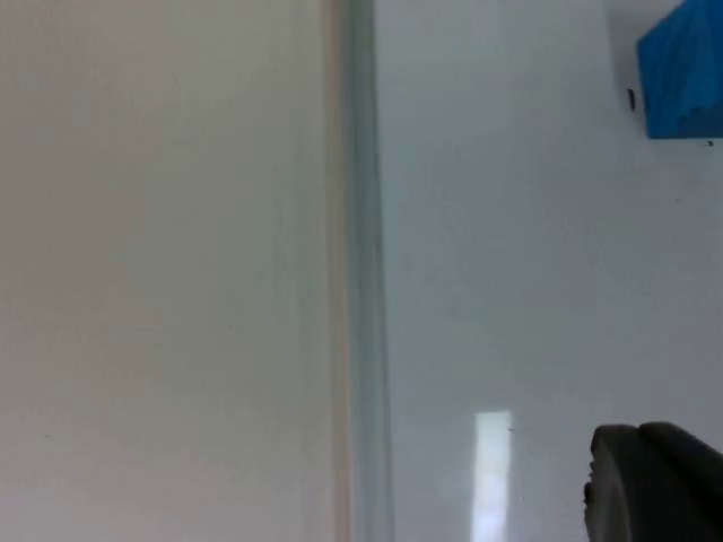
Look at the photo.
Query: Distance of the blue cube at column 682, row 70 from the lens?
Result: 12.2 in.
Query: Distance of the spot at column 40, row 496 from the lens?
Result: 10.4 in.
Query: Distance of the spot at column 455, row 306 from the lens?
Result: 12.0 in.
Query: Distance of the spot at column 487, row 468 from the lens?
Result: 11.6 in.
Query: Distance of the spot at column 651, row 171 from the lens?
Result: 13.1 in.
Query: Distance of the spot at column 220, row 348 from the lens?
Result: 11.2 in.
